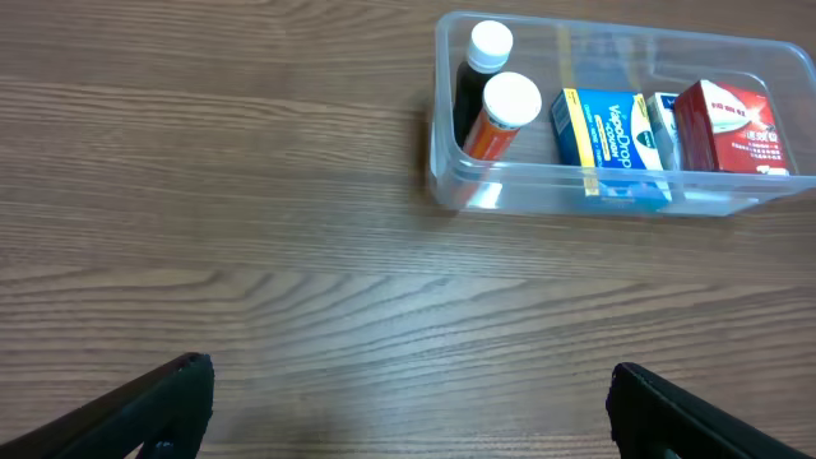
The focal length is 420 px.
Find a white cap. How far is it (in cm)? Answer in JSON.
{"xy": [491, 36], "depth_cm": 28.1}
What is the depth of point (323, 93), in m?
0.38
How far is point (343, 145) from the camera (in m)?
0.37
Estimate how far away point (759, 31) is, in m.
0.50
